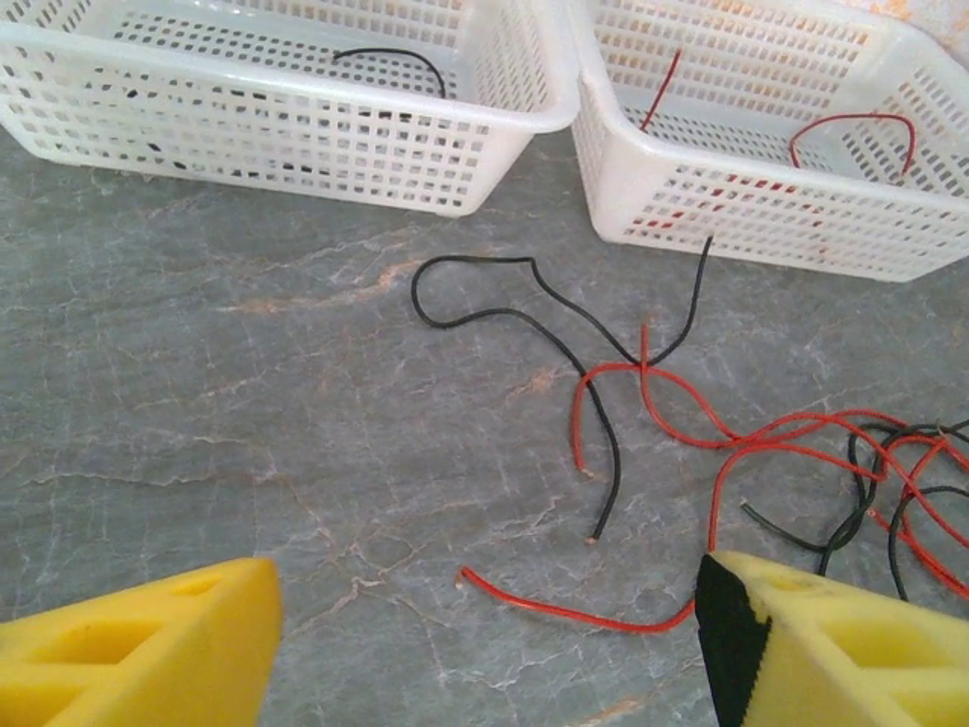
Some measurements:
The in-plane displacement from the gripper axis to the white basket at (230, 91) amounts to 12.5 cm to the left and 6.6 cm up.
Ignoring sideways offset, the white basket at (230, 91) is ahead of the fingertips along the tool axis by 24.5 cm.
